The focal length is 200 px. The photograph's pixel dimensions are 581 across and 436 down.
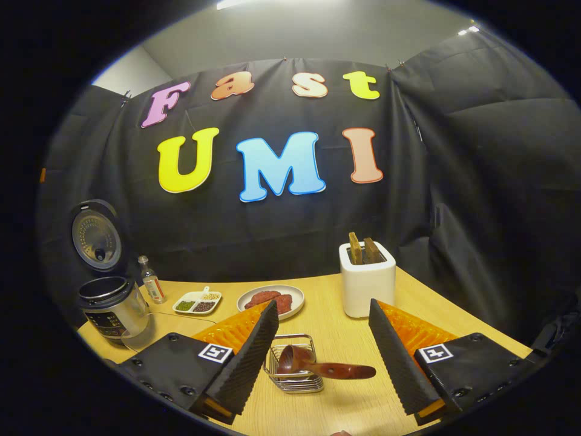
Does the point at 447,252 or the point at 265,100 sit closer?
the point at 447,252

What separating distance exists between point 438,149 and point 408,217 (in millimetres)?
415

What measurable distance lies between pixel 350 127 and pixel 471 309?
106.6 centimetres

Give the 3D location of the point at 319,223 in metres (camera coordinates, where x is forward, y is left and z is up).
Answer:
(0.779, -0.116, -0.027)

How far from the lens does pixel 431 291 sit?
0.386 m

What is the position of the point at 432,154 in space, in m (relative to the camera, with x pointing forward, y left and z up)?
(0.700, -0.665, 0.362)

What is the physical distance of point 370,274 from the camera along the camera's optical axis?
35.2 centimetres

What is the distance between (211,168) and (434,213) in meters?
1.024

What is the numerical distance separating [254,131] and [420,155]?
31.22 inches

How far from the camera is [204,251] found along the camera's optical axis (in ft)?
2.572

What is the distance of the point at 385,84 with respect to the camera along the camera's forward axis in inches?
31.29

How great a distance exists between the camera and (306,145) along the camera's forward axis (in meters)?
0.772

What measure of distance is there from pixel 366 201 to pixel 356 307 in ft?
1.783

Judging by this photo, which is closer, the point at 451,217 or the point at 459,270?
the point at 459,270

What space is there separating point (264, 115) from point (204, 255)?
754 mm

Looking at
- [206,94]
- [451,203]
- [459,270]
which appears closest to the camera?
[459,270]

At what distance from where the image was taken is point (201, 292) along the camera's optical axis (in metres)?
0.630

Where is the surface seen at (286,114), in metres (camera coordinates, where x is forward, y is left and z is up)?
(0.774, 0.040, 0.533)

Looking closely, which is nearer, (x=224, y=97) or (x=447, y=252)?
(x=447, y=252)

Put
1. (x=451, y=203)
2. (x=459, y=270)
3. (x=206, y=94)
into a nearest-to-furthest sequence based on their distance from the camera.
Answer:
(x=459, y=270) < (x=451, y=203) < (x=206, y=94)

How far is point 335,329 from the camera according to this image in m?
0.363

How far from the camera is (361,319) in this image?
1.234ft

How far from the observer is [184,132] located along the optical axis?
0.758 metres
